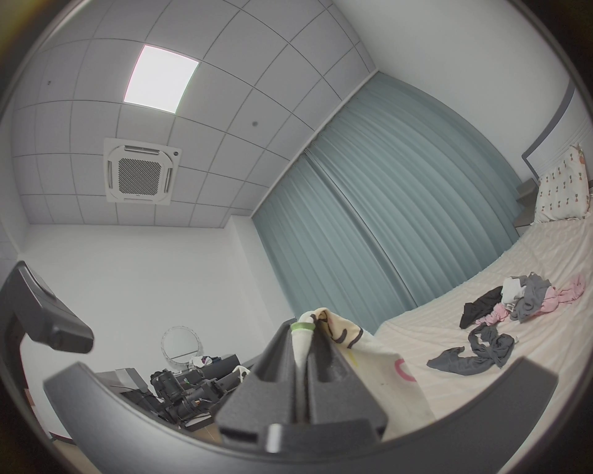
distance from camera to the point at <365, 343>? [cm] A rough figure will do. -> 9 centimetres, roughly.
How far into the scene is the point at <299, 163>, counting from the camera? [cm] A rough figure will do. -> 239 centimetres.
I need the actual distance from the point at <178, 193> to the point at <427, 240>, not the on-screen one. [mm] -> Straight line: 3125 millimetres.
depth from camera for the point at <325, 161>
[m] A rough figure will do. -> Around 2.08 metres.
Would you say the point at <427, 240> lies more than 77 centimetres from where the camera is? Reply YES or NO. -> YES
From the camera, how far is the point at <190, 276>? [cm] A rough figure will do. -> Looks like 213 centimetres.
